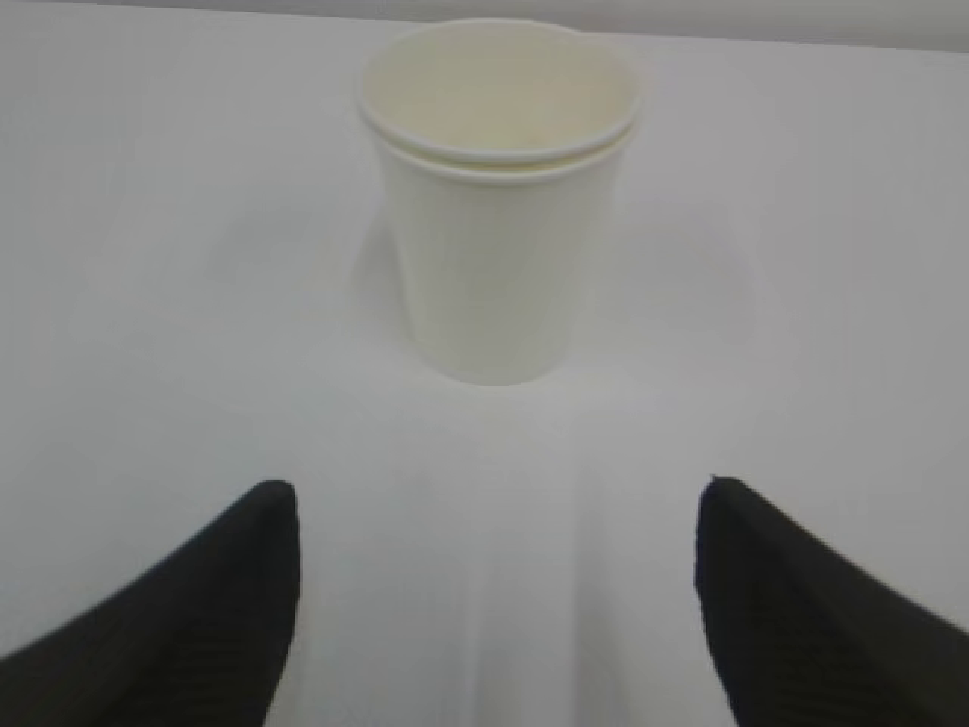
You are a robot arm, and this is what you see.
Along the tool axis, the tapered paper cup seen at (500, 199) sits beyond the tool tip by 7.2 cm.
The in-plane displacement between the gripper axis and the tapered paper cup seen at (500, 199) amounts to 0.1 cm to the right and 4.1 cm up.
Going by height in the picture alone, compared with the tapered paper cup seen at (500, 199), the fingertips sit lower.
